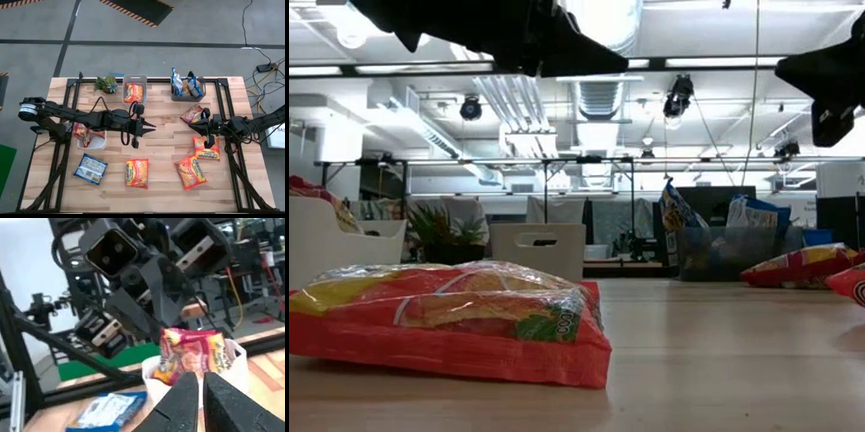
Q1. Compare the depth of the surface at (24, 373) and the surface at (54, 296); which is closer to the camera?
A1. Checking the surface at (24, 373) against the surface at (54, 296), the one with less depth is the surface at (24, 373).

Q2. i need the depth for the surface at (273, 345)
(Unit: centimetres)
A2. Measured from the camera, the surface at (273, 345) is 71.3 centimetres away.

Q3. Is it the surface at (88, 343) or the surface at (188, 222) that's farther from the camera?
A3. Of the surface at (88, 343) and the surface at (188, 222), the one with the larger depth is the surface at (88, 343).

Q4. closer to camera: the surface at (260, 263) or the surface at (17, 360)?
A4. Of the surface at (260, 263) and the surface at (17, 360), the shallower in depth is the surface at (17, 360).

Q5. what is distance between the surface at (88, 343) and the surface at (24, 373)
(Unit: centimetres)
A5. The 3D distance between the surface at (88, 343) and the surface at (24, 373) comes to 45.8 centimetres.

